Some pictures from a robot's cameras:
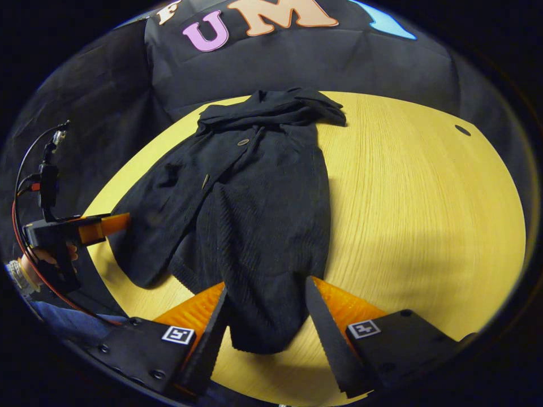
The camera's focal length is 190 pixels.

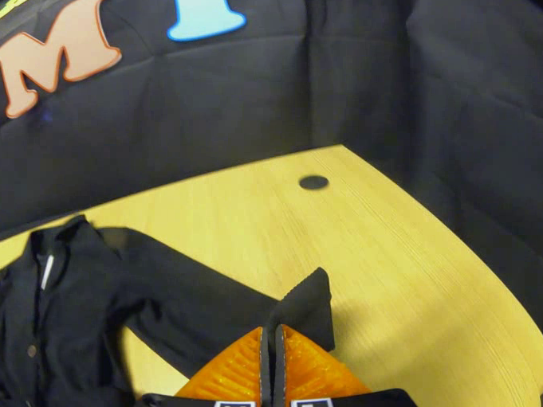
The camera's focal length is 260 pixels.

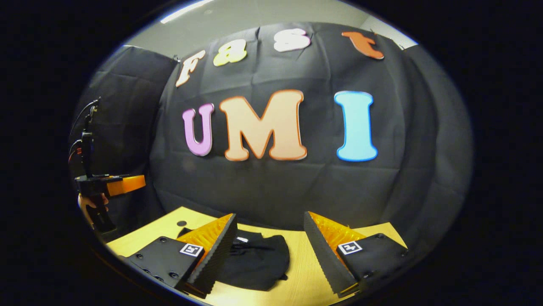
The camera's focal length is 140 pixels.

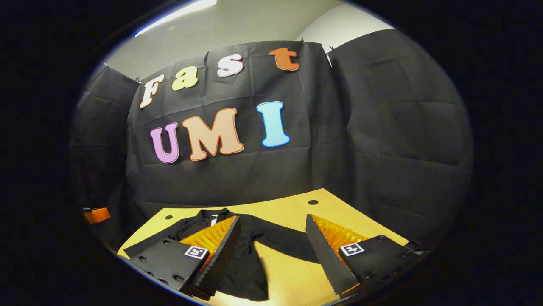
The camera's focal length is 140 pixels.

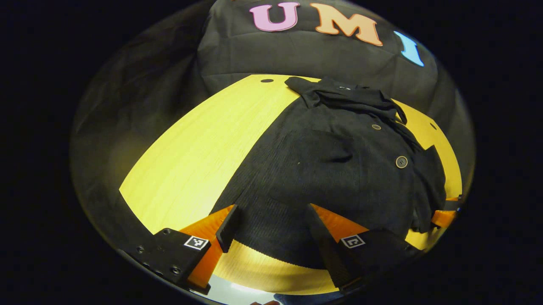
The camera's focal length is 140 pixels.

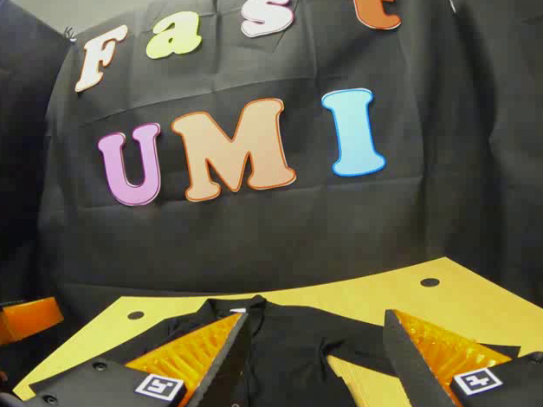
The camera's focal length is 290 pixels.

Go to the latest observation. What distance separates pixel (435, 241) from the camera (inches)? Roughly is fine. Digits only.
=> 32
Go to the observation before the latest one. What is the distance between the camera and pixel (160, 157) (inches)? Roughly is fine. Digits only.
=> 8
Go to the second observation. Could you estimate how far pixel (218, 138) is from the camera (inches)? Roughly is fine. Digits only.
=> 23
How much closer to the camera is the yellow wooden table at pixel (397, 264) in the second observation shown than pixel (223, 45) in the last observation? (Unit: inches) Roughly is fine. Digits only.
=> 21
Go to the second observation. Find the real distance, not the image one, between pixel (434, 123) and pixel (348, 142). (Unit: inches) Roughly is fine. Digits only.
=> 11
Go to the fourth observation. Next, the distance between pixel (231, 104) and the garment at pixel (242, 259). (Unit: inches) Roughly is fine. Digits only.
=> 34
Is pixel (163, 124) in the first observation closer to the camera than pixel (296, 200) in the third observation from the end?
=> No.
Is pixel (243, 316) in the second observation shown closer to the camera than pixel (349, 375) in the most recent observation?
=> Yes.
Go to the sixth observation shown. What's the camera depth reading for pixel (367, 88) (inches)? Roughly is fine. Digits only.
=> 31
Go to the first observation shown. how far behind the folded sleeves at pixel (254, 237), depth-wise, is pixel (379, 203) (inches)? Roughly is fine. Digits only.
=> 1
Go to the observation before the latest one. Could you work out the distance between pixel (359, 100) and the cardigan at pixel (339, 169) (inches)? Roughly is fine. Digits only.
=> 8
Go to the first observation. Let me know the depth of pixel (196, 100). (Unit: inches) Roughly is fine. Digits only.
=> 32
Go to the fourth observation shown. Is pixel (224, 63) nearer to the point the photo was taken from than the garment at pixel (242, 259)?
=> No.
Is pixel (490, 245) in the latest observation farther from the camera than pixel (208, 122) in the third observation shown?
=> Yes.
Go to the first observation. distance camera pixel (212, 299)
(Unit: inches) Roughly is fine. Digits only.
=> 4
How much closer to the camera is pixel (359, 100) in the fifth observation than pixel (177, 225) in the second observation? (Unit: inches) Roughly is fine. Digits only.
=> 7
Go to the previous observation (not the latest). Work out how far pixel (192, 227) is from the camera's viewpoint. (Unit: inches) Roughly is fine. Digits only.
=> 3
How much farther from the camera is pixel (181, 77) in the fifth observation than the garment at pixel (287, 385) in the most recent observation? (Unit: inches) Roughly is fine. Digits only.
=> 6
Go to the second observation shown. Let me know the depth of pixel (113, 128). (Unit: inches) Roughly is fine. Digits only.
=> 20
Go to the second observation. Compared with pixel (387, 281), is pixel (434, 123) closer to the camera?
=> No.
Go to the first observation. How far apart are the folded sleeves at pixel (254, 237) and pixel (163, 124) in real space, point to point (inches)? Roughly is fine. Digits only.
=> 46
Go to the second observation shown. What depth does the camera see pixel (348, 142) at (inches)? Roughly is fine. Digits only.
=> 25
